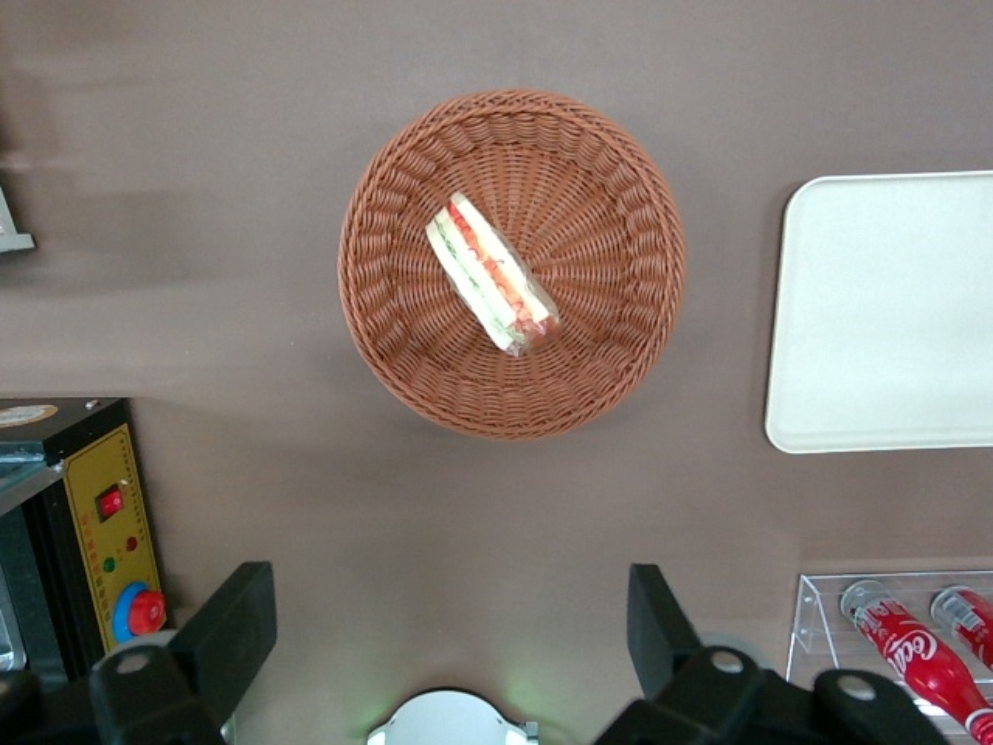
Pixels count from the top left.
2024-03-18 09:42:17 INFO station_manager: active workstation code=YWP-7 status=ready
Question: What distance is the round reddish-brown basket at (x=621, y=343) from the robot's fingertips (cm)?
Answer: 41.4

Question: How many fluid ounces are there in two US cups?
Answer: There are 16 US fluid ounces in two US cups.

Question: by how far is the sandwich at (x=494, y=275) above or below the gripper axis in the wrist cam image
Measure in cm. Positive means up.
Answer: 8.2

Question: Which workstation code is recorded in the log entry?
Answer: YWP-7

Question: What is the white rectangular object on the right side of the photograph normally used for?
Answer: It is a tray, which is normally used for holding or carrying items such as food.

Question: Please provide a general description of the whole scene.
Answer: A wrapped sandwich lies in a round woven basket on a grey-brown surface, with a white rectangular tray to the right. A black machine with a yellow control panel stands at the lower left, and red bottles lie in a clear container at the lower right. Dark gripper parts are visible along the bottom edge.

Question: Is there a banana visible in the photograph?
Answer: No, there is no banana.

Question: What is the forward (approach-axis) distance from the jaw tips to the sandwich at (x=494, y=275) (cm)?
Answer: 31.9

